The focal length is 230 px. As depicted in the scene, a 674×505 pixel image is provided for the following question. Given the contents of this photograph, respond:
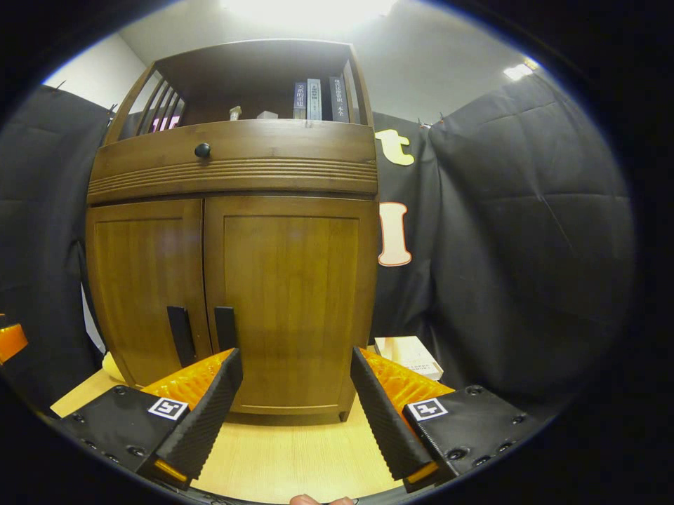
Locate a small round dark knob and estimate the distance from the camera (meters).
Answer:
[203, 150], 0.268 meters

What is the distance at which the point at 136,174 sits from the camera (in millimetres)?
252

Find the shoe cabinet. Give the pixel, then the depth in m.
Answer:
(234, 231), 0.313 m

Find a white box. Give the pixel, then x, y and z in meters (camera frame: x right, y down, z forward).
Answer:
(409, 356), at (0.258, 0.387, 0.651)

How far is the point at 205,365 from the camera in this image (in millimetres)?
102

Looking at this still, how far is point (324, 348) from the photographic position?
37.7cm

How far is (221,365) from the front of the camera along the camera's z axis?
0.108 m

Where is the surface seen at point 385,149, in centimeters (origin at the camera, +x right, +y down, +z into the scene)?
(27.8, -60.7, 105.4)

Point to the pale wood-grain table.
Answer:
(276, 456)

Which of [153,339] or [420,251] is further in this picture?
[420,251]

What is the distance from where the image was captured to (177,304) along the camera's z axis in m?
0.300

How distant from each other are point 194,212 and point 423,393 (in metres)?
0.369

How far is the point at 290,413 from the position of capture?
1.329 ft

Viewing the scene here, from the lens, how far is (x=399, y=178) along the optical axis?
42.40 inches

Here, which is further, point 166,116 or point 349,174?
point 166,116

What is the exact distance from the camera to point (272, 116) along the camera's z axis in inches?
20.47

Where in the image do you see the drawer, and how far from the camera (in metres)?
[241, 151], 0.301 metres

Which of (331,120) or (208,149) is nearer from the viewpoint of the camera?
(208,149)

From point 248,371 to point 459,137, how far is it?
1.248 meters

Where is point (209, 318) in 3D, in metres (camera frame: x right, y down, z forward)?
(-0.210, 0.127, 0.317)

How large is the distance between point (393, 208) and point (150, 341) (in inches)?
43.75

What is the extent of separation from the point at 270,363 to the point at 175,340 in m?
0.185
